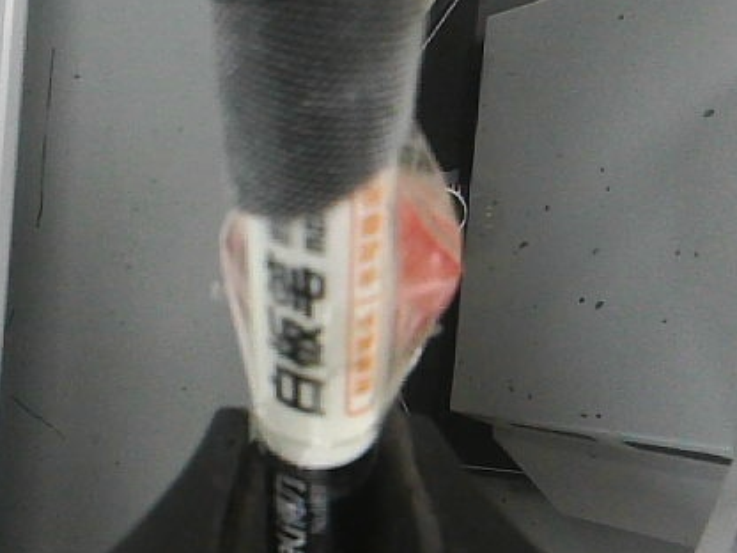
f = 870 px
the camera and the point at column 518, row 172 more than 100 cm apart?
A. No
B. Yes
A.
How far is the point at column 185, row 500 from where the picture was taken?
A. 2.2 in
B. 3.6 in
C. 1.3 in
B.
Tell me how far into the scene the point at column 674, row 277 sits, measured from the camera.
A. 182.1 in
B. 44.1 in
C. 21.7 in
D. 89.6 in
C.
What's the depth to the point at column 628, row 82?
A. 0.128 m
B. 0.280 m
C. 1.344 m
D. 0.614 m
D.
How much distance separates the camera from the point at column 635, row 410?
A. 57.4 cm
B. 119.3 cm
A.
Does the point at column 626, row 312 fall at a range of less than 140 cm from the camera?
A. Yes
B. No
A.
